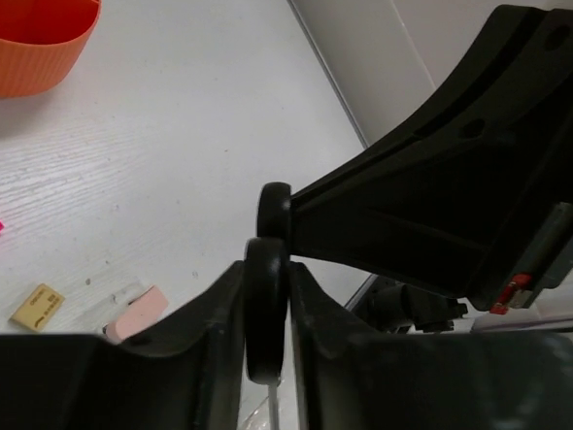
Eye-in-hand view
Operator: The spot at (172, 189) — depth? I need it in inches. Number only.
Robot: 16.5
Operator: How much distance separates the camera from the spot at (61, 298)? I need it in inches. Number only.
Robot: 11.8
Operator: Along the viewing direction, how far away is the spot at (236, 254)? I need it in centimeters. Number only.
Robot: 45.2
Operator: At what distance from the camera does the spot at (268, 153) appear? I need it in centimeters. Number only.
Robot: 55.1
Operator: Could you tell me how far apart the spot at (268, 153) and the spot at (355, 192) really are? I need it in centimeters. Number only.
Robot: 42.5
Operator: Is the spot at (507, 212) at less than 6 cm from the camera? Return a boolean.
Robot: false
